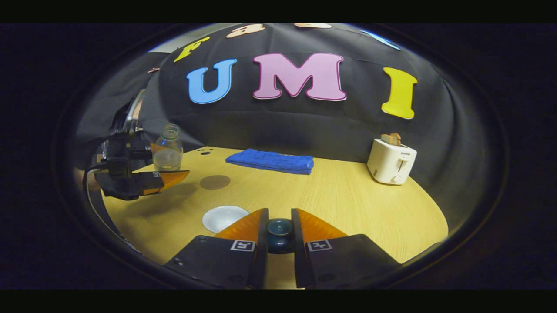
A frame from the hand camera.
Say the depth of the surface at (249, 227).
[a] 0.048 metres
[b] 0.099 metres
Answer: b
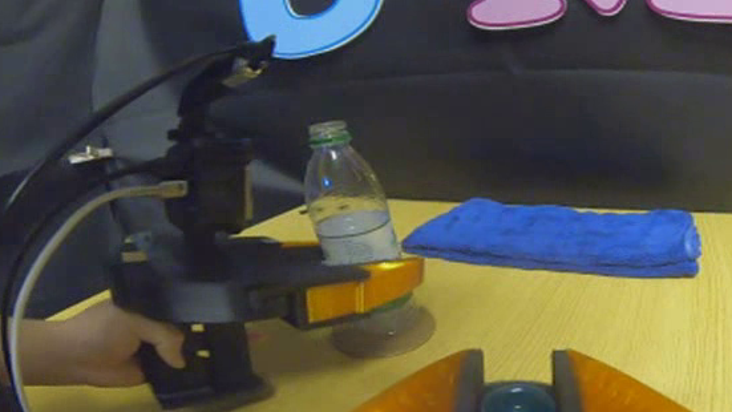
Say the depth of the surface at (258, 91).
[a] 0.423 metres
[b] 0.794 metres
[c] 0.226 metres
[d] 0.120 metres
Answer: b
